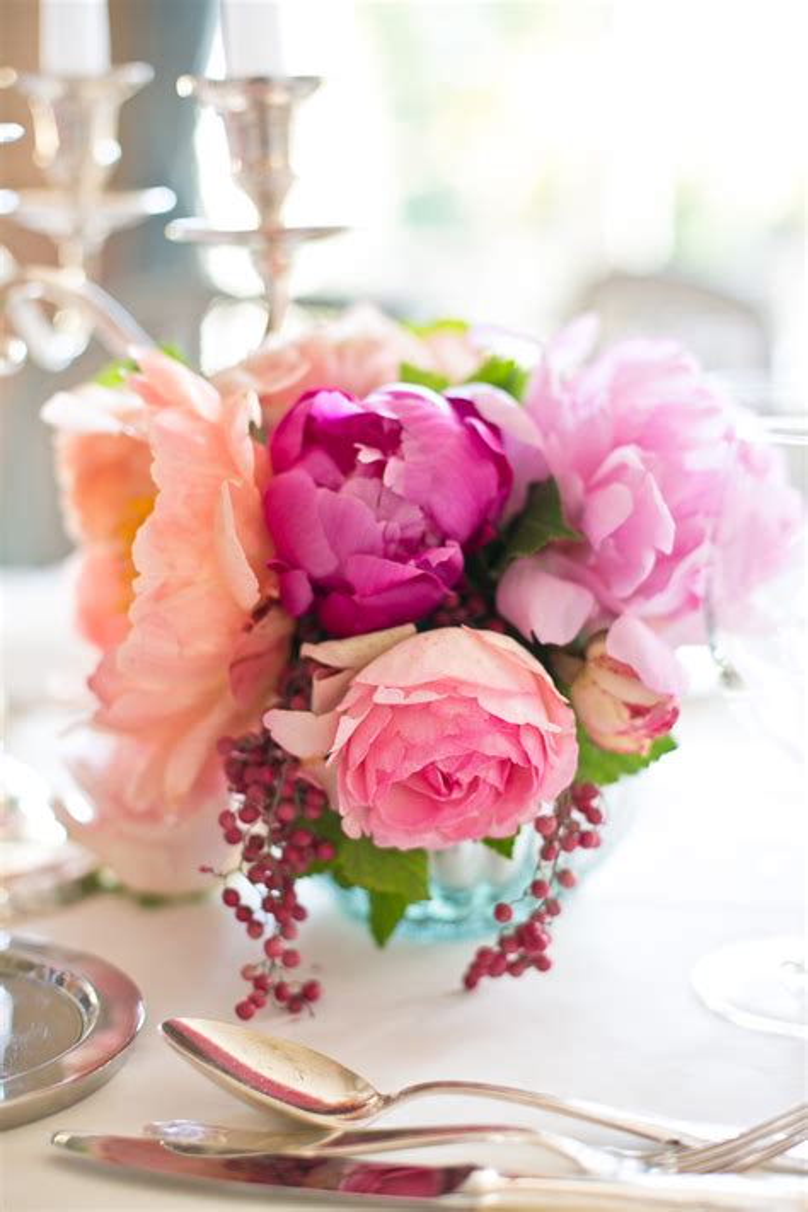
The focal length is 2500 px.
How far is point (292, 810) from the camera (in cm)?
80.0
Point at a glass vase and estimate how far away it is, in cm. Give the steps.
Pixel: (488, 880)
Opposite edges: (358, 917), (631, 819)
Apparent size = sqrt((631 - 358)**2 + (917 - 819)**2) = 290 px
Physical size ~ 10.1 cm
Distance = focal length * physical size / apparent size = 2500 * 10.1 / 290 = 87.1 cm
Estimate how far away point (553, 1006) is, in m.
0.82
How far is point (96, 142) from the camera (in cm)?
111.6
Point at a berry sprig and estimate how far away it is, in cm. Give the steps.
Pixel: (271, 856)
Opposite edges: (278, 1006), (292, 665)
Apparent size = sqrt((292 - 278)**2 + (1006 - 665)**2) = 341 px
Physical size ~ 11.0 cm
Distance = focal length * physical size / apparent size = 2500 * 11.0 / 341 = 80.6 cm
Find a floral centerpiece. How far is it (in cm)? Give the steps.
Pixel: (382, 612)
Opposite edges: (75, 822), (730, 408)
Apparent size = sqrt((730 - 75)**2 + (822 - 408)**2) = 775 px
Physical size ~ 25.2 cm
Distance = focal length * physical size / apparent size = 2500 * 25.2 / 775 = 81.3 cm
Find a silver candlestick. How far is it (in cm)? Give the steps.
Pixel: (258, 178)
Opposite edges: (251, 79), (271, 331)
Apparent size = sqrt((271 - 251)**2 + (331 - 79)**2) = 253 px
Physical size ~ 9.6 cm
Distance = focal length * physical size / apparent size = 2500 * 9.6 / 253 = 94.9 cm
